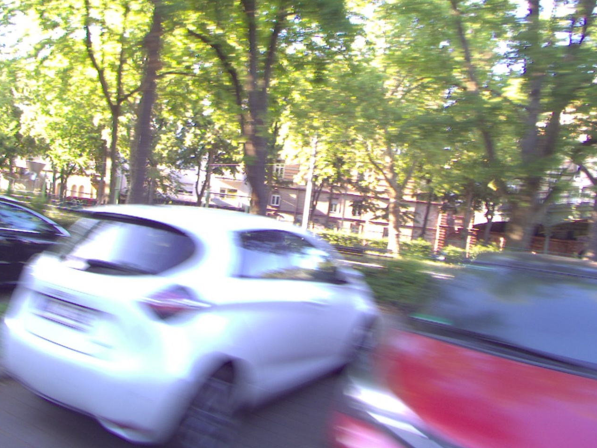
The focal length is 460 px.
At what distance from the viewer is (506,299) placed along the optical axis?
10.6ft

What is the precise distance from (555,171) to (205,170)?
41.6 metres

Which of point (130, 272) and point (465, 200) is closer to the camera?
point (130, 272)

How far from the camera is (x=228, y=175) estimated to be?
58.2 metres

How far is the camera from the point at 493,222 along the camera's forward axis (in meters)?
51.0

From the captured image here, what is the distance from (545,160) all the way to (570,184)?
1.12 meters

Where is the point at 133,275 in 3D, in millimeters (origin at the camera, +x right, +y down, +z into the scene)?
(-978, 295, 2674)

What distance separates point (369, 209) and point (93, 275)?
146ft

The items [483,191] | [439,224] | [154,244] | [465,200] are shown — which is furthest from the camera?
[439,224]

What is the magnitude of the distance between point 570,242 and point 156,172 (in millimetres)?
57065

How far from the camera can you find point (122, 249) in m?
2.86

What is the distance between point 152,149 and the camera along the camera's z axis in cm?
634

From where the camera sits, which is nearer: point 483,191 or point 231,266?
point 231,266

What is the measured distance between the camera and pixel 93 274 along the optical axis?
9.03 ft

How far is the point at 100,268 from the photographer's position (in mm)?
2722

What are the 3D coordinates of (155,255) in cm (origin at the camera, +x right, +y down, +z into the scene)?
(-89, 18, 282)

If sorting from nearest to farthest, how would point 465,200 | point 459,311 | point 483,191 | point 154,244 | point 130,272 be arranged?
point 130,272, point 154,244, point 459,311, point 483,191, point 465,200

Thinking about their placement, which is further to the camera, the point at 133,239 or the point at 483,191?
the point at 483,191

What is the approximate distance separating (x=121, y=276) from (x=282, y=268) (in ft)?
4.28

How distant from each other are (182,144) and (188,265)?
50.4 metres

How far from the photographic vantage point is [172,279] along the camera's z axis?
271cm

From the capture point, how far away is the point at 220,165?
5135 cm

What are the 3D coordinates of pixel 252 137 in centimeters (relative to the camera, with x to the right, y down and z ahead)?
(-117, -208, 1160)
